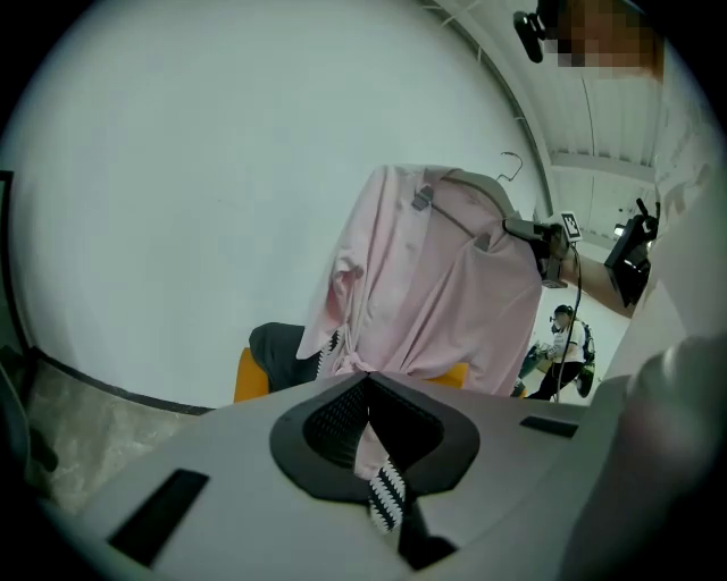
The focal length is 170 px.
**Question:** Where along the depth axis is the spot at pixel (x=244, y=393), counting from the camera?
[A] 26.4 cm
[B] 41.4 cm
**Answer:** [B]

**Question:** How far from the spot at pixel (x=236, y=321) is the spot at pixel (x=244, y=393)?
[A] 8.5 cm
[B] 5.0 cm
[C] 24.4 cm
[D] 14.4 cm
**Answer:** [C]

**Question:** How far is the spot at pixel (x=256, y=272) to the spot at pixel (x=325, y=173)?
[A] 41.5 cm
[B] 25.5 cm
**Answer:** [A]

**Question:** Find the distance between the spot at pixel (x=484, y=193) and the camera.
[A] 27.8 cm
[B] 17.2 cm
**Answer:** [A]

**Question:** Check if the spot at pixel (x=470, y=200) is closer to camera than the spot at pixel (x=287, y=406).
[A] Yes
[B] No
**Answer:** [B]

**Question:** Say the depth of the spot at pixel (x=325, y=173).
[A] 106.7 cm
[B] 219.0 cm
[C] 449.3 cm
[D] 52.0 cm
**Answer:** [D]

